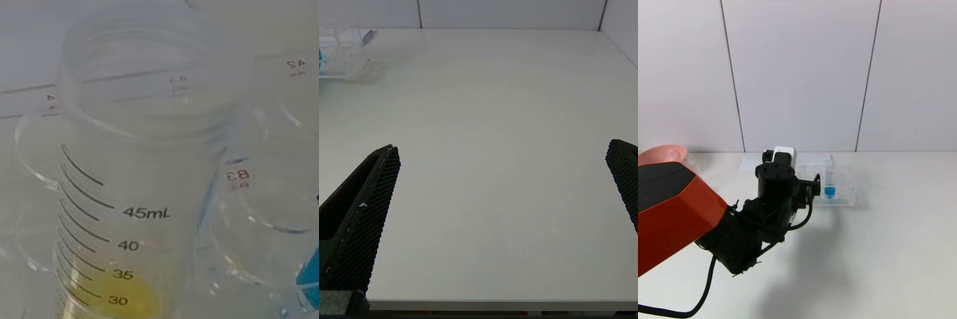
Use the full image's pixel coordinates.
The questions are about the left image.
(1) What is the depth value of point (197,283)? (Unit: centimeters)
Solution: Around 21.7 cm.
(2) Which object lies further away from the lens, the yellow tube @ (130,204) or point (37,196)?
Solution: Point (37,196).
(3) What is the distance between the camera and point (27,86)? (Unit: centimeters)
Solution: Around 27.1 cm.
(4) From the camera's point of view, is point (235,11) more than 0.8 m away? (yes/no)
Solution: No.
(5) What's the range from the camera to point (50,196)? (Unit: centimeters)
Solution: Around 23.1 cm.
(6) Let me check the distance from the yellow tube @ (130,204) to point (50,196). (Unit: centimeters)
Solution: Around 13.7 cm.
